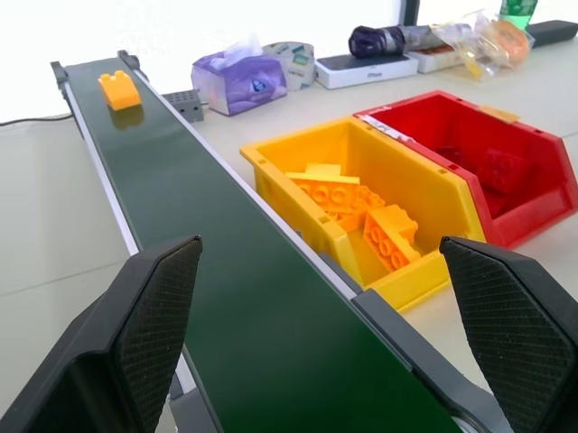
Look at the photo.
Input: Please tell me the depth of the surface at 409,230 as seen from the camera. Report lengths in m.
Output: roughly 0.279 m
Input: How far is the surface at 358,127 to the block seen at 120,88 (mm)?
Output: roughly 275 mm
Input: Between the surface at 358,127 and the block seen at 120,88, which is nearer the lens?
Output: the surface at 358,127
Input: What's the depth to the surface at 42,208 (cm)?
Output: roughly 37.7 cm
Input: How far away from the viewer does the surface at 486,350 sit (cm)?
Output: roughly 8.1 cm
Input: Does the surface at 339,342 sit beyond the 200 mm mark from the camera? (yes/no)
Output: no
